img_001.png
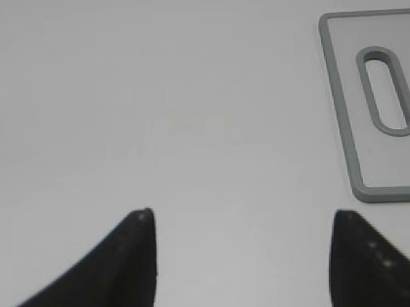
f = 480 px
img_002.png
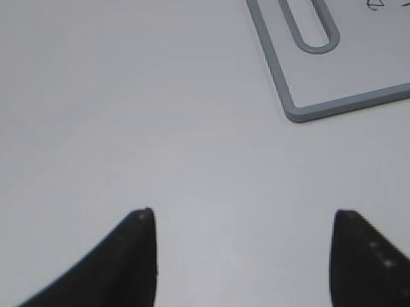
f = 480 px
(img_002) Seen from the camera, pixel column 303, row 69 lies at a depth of 39.7 centimetres.
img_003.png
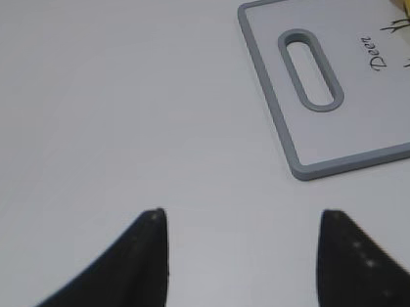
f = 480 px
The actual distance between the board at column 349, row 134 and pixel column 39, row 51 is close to 32.9 centimetres.
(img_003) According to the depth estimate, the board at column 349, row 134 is 39.6 centimetres from the camera.
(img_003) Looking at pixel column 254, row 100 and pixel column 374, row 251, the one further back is pixel column 254, row 100.
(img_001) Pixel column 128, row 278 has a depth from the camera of 9.7 centimetres.
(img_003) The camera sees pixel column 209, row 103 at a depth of 44.2 centimetres.
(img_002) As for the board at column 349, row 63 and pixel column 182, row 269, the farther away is the board at column 349, row 63.
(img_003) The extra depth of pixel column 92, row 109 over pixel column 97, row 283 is 37.0 centimetres.
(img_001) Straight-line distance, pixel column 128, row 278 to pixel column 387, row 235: 30.3 centimetres.
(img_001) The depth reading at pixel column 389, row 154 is 39.1 centimetres.
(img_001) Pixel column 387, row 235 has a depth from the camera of 35.8 centimetres.
